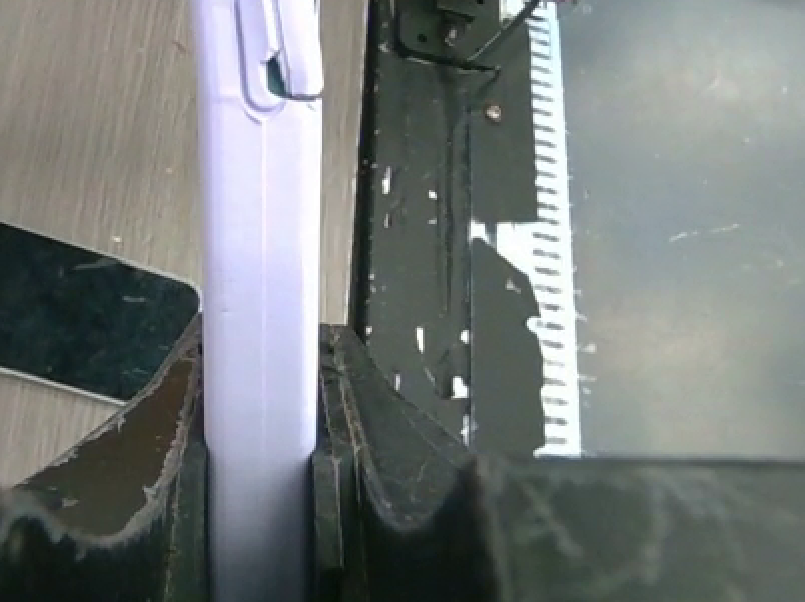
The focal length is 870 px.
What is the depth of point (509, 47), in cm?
56.6
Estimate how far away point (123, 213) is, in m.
0.458
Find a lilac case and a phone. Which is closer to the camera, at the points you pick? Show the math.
Lilac case: pixel (259, 411), depth: about 8.7 cm
Phone: pixel (13, 301), depth: about 41.9 cm
Compare the depths: 8.7 < 41.9
Closer to the camera: lilac case
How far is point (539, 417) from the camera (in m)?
0.475
